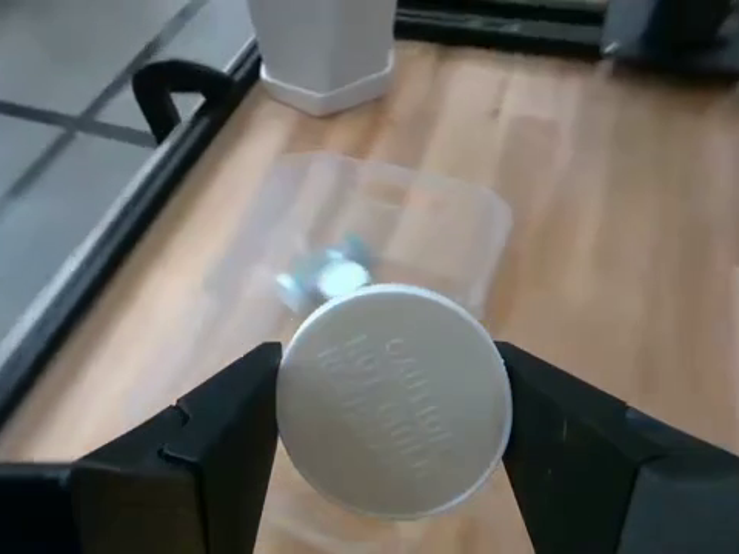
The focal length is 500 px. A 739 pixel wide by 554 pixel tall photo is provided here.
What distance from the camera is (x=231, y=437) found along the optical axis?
0.069m

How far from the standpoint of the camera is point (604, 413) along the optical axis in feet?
0.245

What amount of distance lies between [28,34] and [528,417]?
10.093 feet

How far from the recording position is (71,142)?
1.855 metres

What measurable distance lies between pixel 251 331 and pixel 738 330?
0.307 meters

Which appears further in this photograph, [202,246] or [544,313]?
[202,246]

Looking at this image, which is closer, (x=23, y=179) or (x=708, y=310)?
(x=708, y=310)

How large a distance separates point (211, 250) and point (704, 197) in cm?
36.7

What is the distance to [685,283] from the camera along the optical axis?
336 mm

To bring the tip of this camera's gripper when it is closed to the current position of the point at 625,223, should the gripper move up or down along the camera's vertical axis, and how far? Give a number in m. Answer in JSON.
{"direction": "up", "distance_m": 0.058}

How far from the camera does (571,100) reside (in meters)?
0.446

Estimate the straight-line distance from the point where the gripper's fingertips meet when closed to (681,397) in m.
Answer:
0.259

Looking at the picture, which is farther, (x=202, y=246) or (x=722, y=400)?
(x=202, y=246)

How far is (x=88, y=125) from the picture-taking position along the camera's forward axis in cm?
191.2

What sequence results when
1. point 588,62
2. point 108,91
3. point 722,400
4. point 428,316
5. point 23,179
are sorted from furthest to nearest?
point 108,91 → point 23,179 → point 588,62 → point 722,400 → point 428,316

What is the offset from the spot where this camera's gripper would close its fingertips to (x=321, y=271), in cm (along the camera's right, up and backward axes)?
(-4.0, 2.4, -24.6)

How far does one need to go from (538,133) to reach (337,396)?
391 mm

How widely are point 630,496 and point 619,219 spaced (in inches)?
13.69

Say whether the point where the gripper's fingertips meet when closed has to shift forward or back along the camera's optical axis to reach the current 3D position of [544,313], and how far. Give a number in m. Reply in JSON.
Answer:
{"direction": "forward", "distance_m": 0.220}

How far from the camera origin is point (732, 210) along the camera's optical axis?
0.367 metres

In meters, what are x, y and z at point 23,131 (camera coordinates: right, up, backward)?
(-1.385, 0.583, -1.913)

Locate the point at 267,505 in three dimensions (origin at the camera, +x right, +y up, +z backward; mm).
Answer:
(-57, -126, -270)

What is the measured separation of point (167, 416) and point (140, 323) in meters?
0.301

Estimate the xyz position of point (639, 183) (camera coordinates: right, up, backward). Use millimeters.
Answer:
(204, 71, -387)

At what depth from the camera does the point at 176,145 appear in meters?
0.420

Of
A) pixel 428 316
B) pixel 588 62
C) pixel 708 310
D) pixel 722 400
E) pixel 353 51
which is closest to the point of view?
pixel 428 316

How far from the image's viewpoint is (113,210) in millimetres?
385
